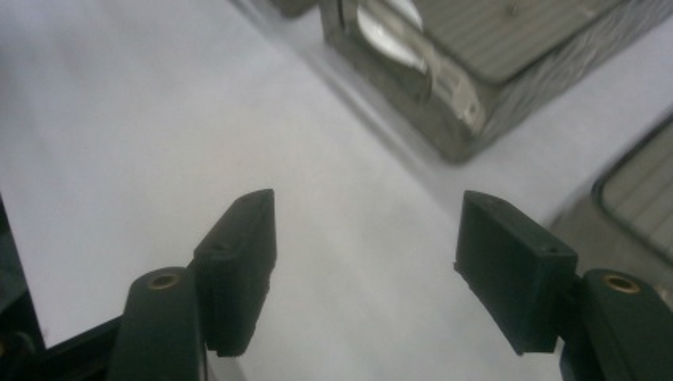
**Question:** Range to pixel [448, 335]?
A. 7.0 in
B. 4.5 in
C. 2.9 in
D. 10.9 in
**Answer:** A

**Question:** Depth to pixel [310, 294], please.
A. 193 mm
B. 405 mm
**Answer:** A

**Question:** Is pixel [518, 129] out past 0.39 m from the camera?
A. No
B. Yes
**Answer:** A

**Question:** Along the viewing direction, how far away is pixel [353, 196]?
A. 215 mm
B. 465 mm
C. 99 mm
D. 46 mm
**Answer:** A

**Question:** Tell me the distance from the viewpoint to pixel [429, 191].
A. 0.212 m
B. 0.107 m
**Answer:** A

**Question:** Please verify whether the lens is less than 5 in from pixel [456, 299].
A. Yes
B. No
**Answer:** B

